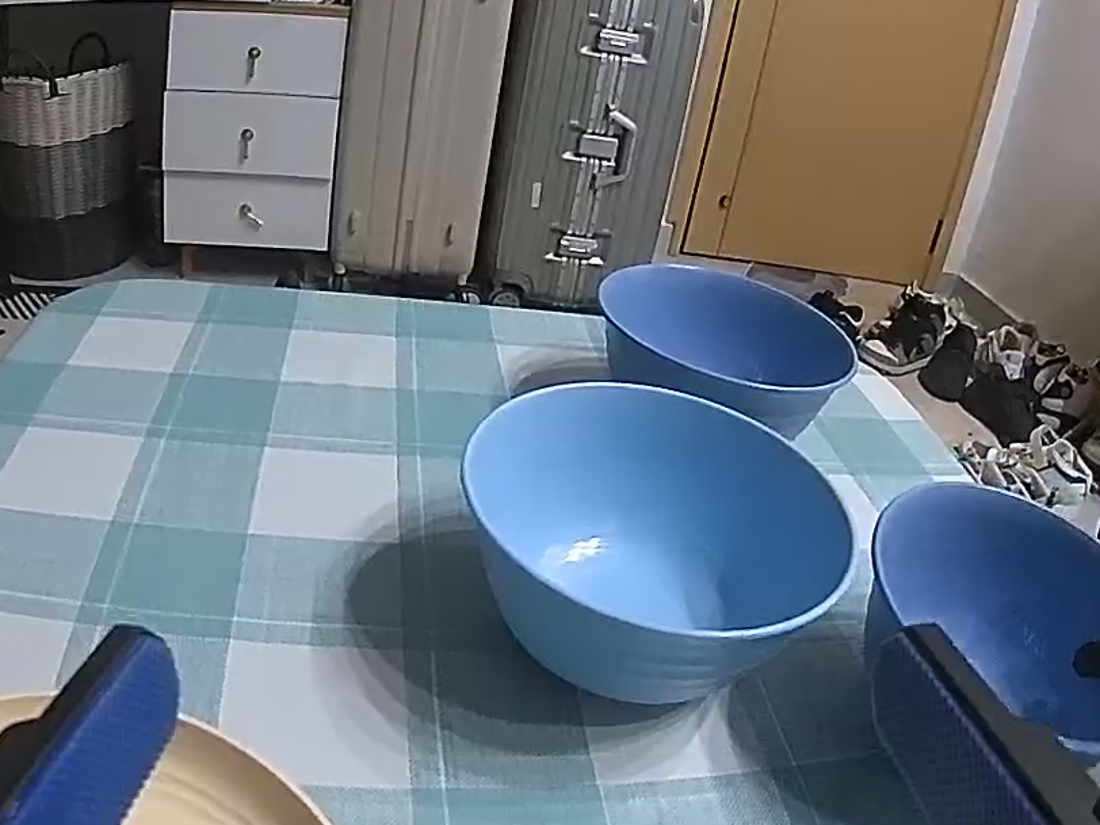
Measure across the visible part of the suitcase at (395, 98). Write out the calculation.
Actual span ~ 29.0 cm
Endpoints: (342, 91), (495, 113)
Span in the image = sqrt((495 - 342)**2 + (113 - 91)**2) = 155 px
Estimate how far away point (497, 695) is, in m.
0.335
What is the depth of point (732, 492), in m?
0.394
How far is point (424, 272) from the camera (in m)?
1.655
